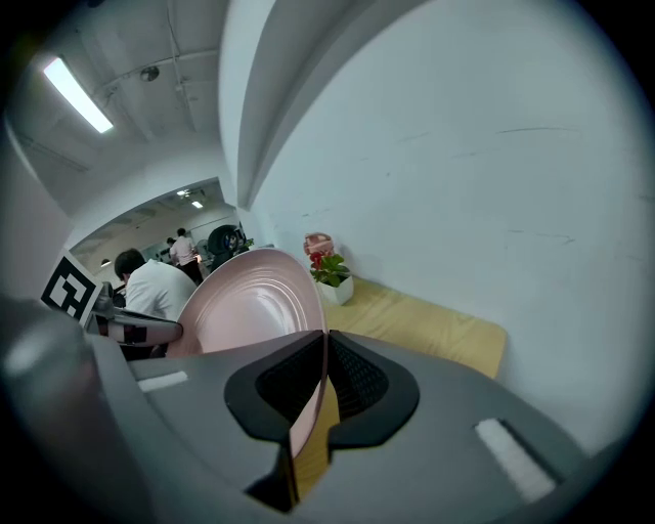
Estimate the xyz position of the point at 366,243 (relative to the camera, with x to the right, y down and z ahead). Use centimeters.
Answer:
(10.7, -3.3, 42.5)

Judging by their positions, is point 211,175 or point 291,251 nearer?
point 291,251

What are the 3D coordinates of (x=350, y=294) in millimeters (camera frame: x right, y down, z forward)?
(58, 107, 408)

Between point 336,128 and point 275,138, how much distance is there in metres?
0.50

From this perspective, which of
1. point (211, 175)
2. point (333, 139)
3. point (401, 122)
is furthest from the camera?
point (211, 175)

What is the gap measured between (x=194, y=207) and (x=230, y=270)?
20.800 feet

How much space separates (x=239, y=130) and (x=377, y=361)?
0.93 m

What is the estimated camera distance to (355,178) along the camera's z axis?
0.37 meters

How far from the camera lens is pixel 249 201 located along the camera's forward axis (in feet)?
6.63

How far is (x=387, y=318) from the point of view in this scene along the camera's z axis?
311mm

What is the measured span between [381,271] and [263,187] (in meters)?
1.16

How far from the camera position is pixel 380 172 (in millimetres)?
304

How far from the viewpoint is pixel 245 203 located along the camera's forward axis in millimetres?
2234

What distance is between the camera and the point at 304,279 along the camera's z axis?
144mm

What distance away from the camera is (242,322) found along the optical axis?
0.547ft

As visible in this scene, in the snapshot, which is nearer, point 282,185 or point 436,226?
point 436,226

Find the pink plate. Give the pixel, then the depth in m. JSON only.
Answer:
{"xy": [251, 301], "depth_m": 0.174}

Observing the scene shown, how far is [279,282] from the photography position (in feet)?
0.52
